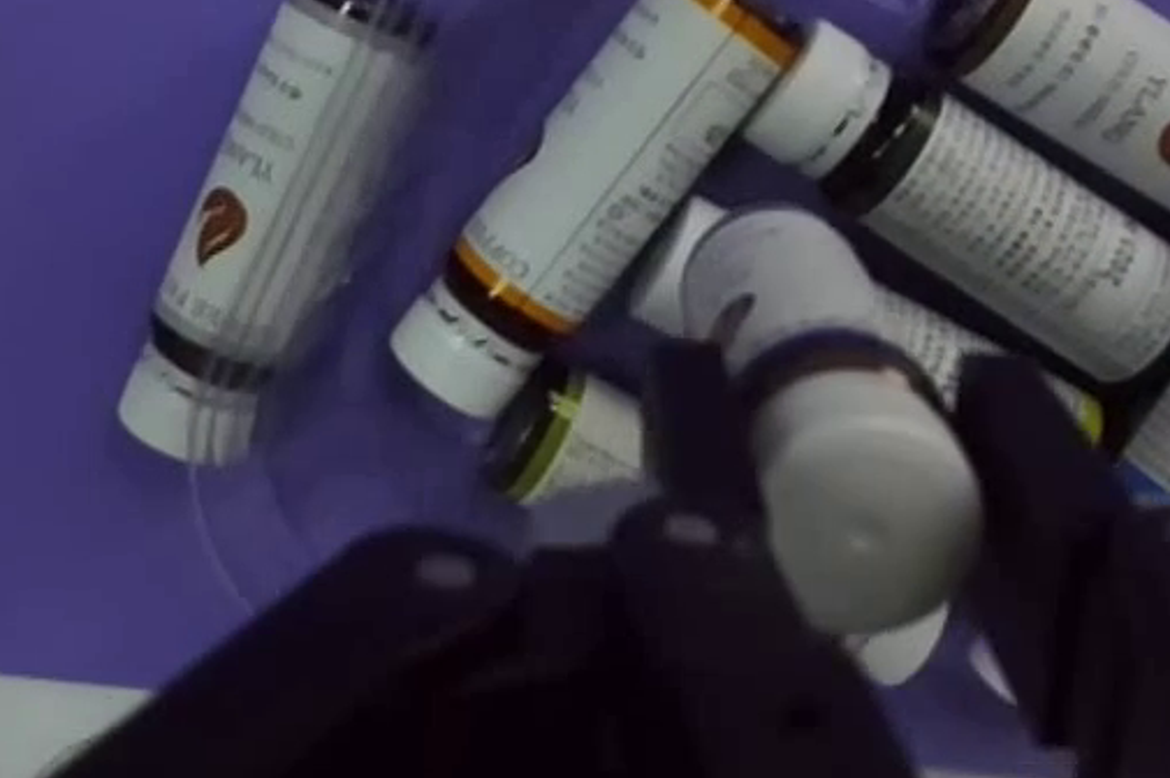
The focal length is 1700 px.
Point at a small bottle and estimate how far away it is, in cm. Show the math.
Position in the image: (675, 82)
Opposite edges: (535, 149), (647, 238)
Span in pixels = sqrt((647 - 535)**2 + (238 - 149)**2) = 143 px
Physical span ~ 2.2 cm
Depth = focal length * physical span / span in pixels = 1700 * 2.2 / 143 = 26.2 cm
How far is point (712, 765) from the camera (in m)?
0.093
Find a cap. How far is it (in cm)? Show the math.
Position in the image: (869, 487)
Opposite edges: (849, 369), (891, 627)
Span in pixels = sqrt((891 - 849)**2 + (627 - 369)**2) = 261 px
Physical span ~ 2.4 cm
Depth = focal length * physical span / span in pixels = 1700 * 2.4 / 261 = 15.6 cm
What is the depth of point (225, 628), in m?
0.301
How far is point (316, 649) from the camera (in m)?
0.110
